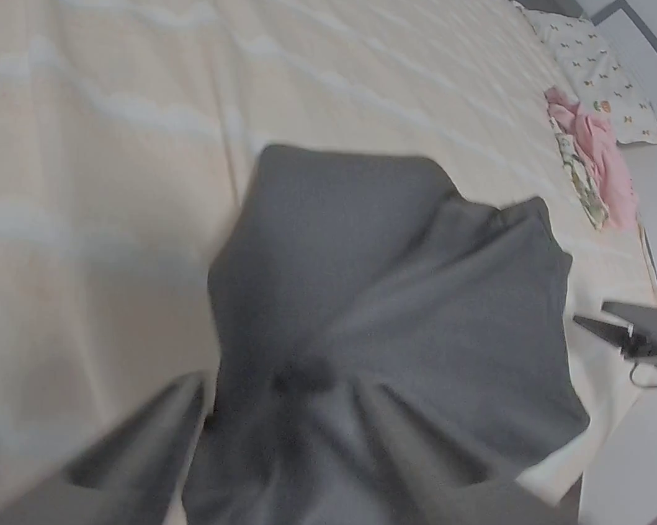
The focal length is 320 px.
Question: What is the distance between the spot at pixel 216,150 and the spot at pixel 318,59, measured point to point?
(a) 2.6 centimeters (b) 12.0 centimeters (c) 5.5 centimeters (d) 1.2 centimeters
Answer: b

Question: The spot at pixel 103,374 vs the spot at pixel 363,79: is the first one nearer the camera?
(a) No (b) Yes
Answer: b

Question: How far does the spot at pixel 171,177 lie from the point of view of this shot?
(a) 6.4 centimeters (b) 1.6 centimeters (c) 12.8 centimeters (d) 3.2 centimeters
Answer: c

